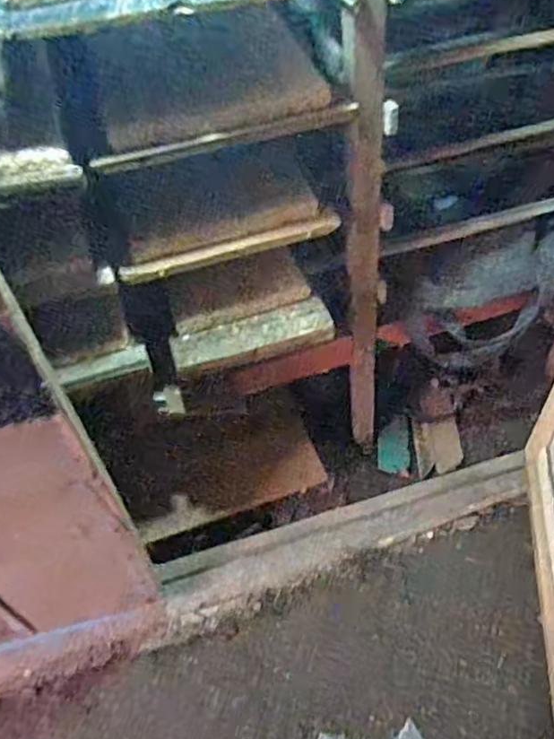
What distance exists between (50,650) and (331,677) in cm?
65.0

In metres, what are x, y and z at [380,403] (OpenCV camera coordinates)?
(0.303, 0.098, 1.732)

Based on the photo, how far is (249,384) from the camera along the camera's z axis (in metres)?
1.353

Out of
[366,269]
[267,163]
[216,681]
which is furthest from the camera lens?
[216,681]

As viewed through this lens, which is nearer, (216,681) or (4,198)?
(4,198)

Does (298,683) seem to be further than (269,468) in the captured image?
No

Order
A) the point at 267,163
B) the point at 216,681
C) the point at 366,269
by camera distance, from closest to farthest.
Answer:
the point at 267,163, the point at 366,269, the point at 216,681

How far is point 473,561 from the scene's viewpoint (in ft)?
5.012

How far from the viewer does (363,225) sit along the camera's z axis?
3.672ft

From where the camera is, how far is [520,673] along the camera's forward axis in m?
1.317

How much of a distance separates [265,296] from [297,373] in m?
0.330

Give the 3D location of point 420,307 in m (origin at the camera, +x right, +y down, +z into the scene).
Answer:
(0.351, -0.150, 1.443)

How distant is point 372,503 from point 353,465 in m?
0.117

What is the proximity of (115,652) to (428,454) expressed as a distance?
3.134ft

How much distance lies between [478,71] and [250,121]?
0.824 m

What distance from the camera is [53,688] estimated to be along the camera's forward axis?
1.384m

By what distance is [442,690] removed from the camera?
1.321m

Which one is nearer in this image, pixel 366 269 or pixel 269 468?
pixel 366 269

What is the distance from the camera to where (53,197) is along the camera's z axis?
0.883 m

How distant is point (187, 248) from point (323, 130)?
0.298 meters

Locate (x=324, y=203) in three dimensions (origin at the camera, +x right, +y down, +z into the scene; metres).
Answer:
(0.084, -0.284, 1.034)

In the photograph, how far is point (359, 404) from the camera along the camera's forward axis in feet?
5.307

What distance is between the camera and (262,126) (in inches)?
36.23
